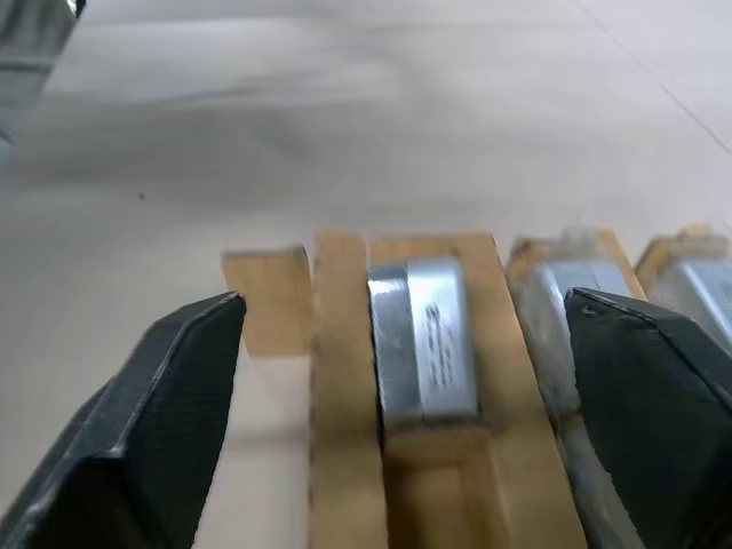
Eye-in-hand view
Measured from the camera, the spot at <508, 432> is 0.104 m away.
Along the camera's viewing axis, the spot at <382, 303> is 0.113 m out.
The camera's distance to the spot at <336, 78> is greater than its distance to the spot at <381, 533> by 0.185 m.
